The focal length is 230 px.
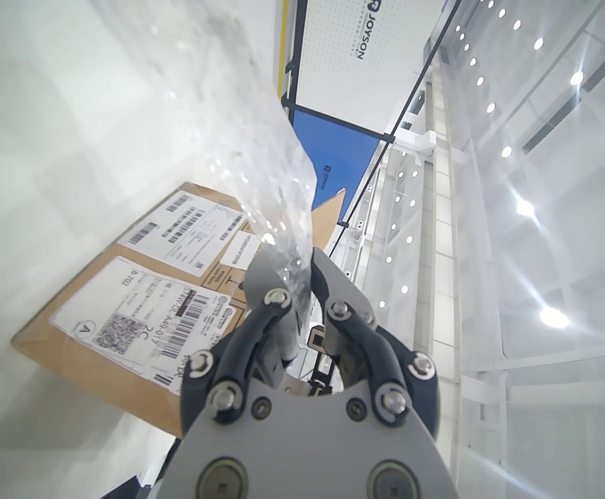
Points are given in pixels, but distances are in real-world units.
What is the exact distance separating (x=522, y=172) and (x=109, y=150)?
6.23m

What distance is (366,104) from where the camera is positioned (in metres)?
2.01

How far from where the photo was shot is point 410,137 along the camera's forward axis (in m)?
6.11

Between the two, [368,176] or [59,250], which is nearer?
[59,250]

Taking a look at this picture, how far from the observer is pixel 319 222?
1.155 feet

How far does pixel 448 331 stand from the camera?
5270mm

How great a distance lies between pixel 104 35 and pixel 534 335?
18.553ft

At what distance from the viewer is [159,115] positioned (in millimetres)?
217

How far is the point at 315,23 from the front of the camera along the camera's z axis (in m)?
1.65

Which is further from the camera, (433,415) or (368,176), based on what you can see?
(368,176)

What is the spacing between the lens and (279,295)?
9.4 centimetres

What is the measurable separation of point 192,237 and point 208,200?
6.0cm

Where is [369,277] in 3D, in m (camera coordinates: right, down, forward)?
(1.951, 0.907, 7.300)

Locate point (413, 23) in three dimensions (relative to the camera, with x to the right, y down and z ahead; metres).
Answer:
(0.739, -1.607, 1.478)

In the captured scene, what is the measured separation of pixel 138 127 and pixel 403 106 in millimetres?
2292

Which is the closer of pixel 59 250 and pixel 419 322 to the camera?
pixel 59 250

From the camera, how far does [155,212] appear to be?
0.25 m
